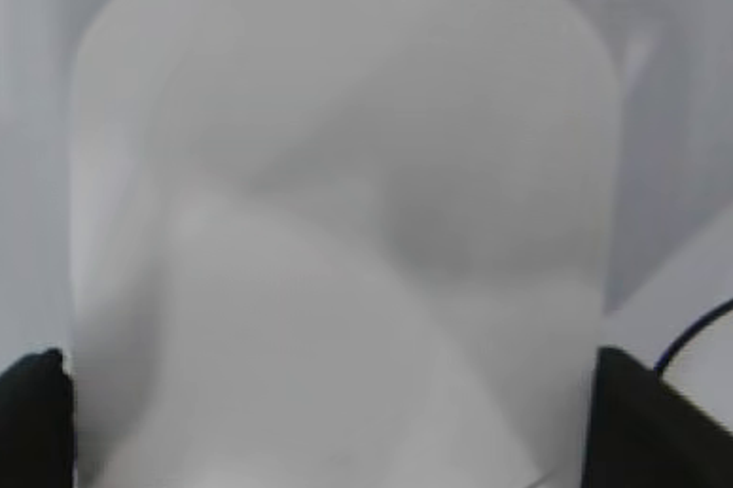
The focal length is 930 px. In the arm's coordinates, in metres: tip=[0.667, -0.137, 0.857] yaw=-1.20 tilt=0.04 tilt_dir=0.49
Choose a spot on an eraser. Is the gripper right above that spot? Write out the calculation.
Eraser: at (339, 328)
Going straight down, the gripper lands at: (315, 409)
Gap right in the picture ≈ 0.002 m
Gap up in the picture ≈ 0.014 m
Picture right, in the arm's axes = (cos(yaw), sin(yaw)) = (cos(-1.20), sin(-1.20)) = (0.362, -0.932)
Picture up, in the arm's axes = (-sin(yaw), cos(yaw)) = (0.932, 0.362)
Move = gap right × picture right + gap up × picture up = 0.002 × (0.362, -0.932) + 0.014 × (0.932, 0.362) = (0.014, 0.003) m
Target = tip + move = (0.667, -0.137) + (0.014, 0.003) = (0.681, -0.134) m
Length of the move = √(0.014² + 0.003²) = 0.014 m
Lined up (within 0.02 m)? 0.014 < 0.02, so yes
